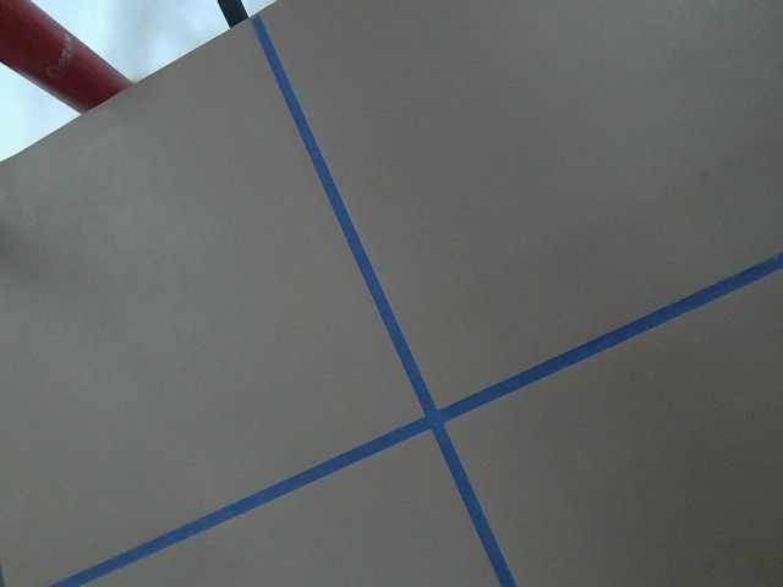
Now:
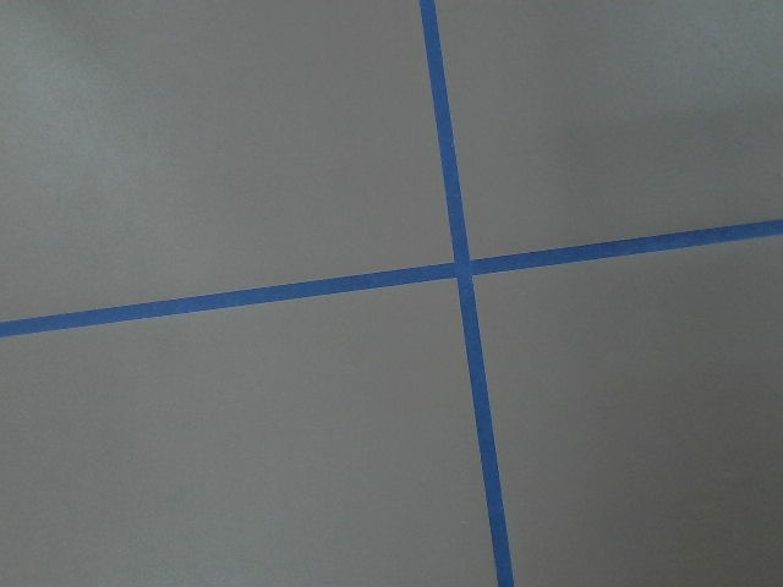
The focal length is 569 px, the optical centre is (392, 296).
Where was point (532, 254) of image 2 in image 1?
[486, 391]
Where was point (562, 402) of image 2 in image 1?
[551, 512]
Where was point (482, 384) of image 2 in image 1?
[480, 514]
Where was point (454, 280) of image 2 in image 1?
[430, 431]
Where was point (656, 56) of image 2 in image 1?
[533, 199]
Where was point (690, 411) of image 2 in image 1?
[665, 488]
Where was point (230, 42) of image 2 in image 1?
[206, 293]
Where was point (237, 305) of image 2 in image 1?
[265, 502]
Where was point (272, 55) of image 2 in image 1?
[239, 294]
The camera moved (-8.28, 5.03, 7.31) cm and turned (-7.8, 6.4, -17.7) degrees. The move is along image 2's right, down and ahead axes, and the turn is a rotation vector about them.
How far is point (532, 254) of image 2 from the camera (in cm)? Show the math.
Match in image 1: (486, 391)
Lens distortion: small
Corrected for the turn = (486, 391) rotated by (7.8, -6.4, 17.7) degrees = (401, 327)
Parallax in x = 401 - 532 = -131 px
Pixels from centre = 401 - 392 = 9 px
Depth = (focal length × move right - pixels from centre × move ahead) / parallax = (569 × (-8.28) - 9 × 7.31) / (-131) = (-4711.32 - 65.79) / (-131) = -4777.11 / (-131) = 36.5 cm
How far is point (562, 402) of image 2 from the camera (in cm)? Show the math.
Match in image 1: (551, 512)
Lens distortion: small
Corrected for the turn = (551, 512) rotated by (7.8, -6.4, 17.7) degrees = (423, 451)
Parallax in x = 423 - 562 = -139 px
Pixels from centre = 423 - 392 = 31 px
Depth = (focal length × move right - pixels from centre × move ahead) / parallax = (569 × (-8.28) - 31 × 7.31) / (-139) = (-4711.32 - 226.61) / (-139) = -4937.93 / (-139) = 35.5 cm
